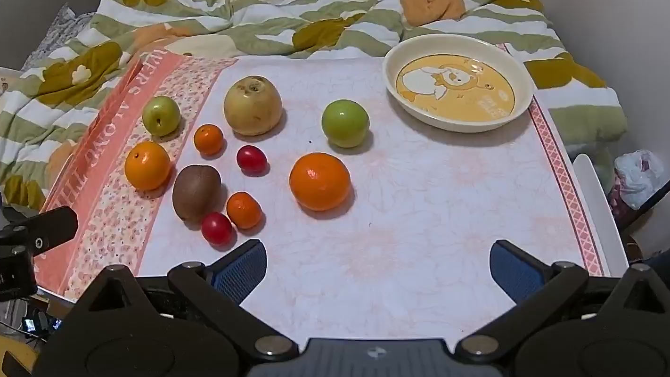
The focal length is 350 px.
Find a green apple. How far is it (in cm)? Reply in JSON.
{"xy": [345, 121], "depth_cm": 36.7}
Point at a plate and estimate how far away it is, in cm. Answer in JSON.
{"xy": [458, 83], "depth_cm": 46.5}
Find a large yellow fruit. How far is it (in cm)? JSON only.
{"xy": [253, 100], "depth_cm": 37.6}
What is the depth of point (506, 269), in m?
0.117
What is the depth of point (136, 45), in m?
0.863
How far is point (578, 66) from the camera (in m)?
0.647
